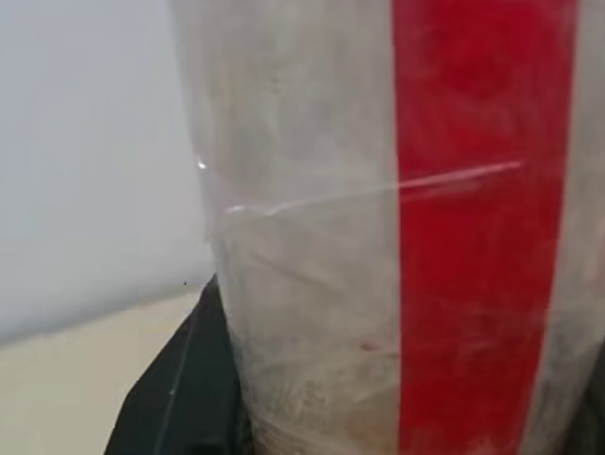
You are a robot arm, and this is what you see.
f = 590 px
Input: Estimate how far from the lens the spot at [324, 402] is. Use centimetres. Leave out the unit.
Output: 6.1
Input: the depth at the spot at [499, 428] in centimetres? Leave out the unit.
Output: 6.1
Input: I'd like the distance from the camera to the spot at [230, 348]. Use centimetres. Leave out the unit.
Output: 6.7
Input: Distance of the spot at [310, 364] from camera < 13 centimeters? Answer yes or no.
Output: yes
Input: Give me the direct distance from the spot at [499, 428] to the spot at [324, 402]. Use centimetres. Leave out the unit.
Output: 1.9
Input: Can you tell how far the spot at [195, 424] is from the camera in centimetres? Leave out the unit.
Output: 6.0
